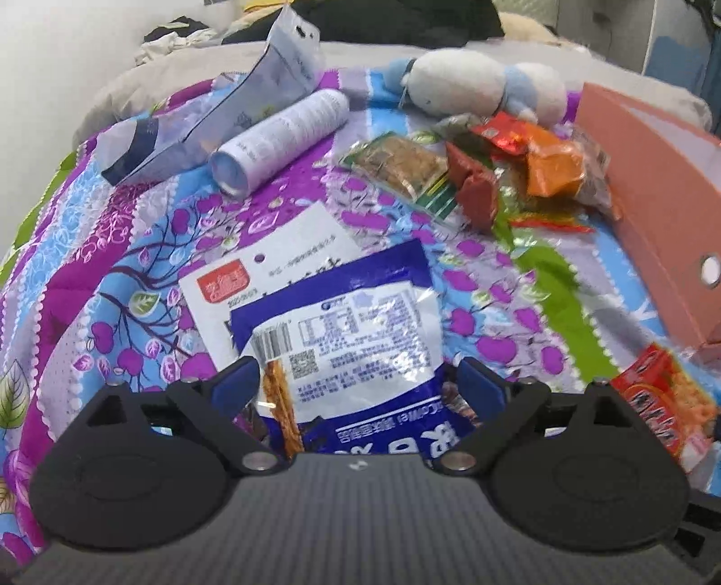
Q: Please compute the straight-line distance between the surface at (316, 433) and the surface at (501, 431).
A: 3.7 inches
Q: whether the surface at (378, 46) is farther from the viewer than the surface at (521, 219)
A: yep
Q: At which pixel can you see the blue snack bag, and how far away, in inches? (Use None if it's out of view.)
A: (351, 342), 6.1 inches
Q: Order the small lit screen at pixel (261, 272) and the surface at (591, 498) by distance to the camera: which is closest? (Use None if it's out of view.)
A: None
Q: Point to a white packet, then give the depth in inches. (Use None if it's out of view.)
A: (271, 265), 8.9 inches
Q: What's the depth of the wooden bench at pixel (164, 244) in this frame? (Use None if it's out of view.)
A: None
